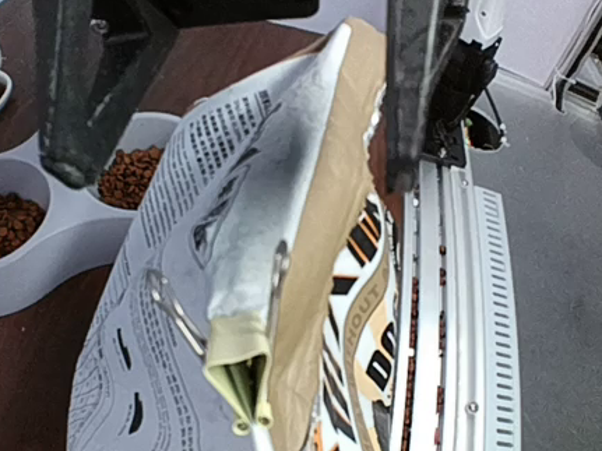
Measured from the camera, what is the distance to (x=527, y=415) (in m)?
0.379

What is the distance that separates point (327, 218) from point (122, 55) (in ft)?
0.250

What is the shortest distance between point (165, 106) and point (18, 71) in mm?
232

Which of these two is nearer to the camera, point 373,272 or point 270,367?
point 270,367

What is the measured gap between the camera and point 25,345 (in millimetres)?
334

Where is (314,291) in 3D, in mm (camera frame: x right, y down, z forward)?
(4, 17, 124)

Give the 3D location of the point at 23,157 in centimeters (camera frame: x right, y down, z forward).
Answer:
(-26.2, -6.8, 38.9)

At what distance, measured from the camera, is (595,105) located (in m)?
0.757

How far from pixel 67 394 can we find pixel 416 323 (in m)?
0.310

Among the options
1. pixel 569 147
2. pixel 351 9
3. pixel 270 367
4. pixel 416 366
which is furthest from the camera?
pixel 351 9

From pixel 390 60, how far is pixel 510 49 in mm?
781

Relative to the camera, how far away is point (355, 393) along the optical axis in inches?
8.05

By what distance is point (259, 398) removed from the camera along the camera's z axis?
0.271ft

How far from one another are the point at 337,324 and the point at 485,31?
405 mm

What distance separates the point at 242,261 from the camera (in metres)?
0.109

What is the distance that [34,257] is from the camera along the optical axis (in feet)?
1.113

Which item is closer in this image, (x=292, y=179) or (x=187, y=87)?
(x=292, y=179)

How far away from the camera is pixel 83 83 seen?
95 mm

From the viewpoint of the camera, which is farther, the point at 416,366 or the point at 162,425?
the point at 416,366

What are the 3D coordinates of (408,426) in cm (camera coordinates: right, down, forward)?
(9.1, 16.6, 36.1)

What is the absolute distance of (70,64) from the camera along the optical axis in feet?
0.295

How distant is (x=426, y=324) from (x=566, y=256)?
9.09 inches

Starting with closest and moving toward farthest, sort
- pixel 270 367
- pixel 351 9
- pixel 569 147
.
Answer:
1. pixel 270 367
2. pixel 569 147
3. pixel 351 9
